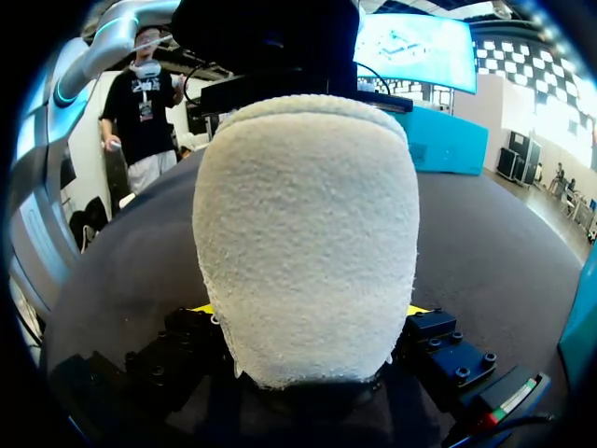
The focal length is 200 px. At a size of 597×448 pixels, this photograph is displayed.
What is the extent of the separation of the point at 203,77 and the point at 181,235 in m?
6.185

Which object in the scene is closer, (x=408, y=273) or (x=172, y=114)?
(x=408, y=273)

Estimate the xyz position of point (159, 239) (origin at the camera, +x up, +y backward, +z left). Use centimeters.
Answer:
(-1.3, -20.0, 19.9)

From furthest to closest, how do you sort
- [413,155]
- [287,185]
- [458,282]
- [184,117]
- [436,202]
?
1. [184,117]
2. [413,155]
3. [436,202]
4. [458,282]
5. [287,185]

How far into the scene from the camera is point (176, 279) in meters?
0.148

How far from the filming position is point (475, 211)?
0.232 m

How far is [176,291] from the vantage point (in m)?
0.137

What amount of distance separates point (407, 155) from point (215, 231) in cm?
5.8

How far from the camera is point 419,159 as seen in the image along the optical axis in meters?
0.347

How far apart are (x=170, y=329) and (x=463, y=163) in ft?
1.862

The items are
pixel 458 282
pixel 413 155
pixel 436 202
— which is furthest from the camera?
pixel 413 155

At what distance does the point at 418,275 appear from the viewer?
14.6 centimetres

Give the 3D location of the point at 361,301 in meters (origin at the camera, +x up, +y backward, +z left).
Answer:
(-0.020, -0.050, -0.014)

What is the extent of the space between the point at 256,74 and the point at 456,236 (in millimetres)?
244

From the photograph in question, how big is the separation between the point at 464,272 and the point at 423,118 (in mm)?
309

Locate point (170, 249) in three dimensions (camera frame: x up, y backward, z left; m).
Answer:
(-0.023, -0.184, 0.164)

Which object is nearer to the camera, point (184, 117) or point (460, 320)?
point (460, 320)

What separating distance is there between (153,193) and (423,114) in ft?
2.000

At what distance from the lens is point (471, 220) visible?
21.0cm

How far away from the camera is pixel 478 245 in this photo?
0.168m

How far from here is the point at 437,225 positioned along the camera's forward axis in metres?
0.205

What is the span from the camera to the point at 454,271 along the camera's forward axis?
14.5 centimetres

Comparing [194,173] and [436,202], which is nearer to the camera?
[436,202]
